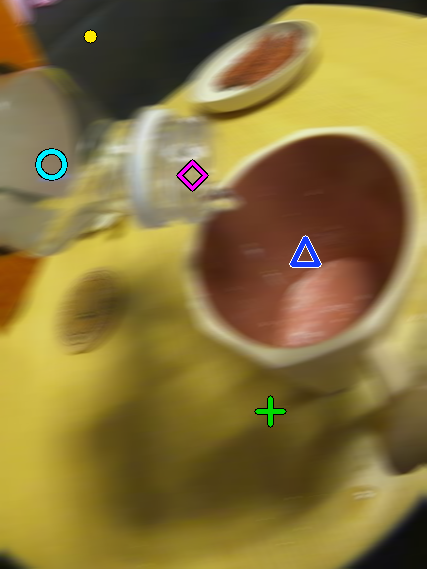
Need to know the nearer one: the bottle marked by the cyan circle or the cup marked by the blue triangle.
the bottle
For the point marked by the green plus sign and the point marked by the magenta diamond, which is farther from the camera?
the point marked by the green plus sign
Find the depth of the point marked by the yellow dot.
41.1 centimeters
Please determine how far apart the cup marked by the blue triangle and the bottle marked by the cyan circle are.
13.1 centimeters
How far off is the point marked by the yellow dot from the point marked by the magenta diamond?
59.8 centimeters
